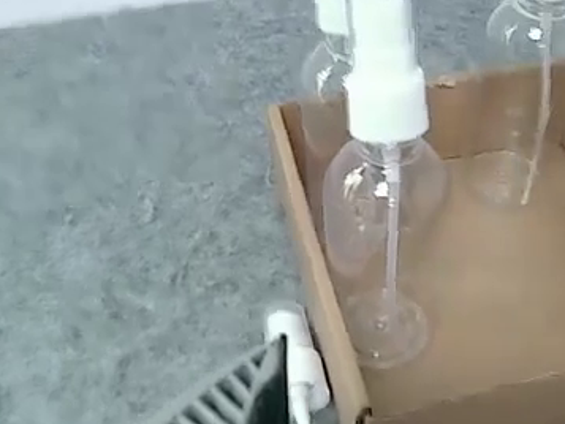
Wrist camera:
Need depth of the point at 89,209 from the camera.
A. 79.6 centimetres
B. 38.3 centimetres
B
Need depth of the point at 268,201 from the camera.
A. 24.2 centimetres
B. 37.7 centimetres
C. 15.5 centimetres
B
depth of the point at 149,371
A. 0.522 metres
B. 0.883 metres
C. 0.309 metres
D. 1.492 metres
C
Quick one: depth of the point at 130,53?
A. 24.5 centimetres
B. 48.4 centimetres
B
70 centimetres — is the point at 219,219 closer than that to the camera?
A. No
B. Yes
B
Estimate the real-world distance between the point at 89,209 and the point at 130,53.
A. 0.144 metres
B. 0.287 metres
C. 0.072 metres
A
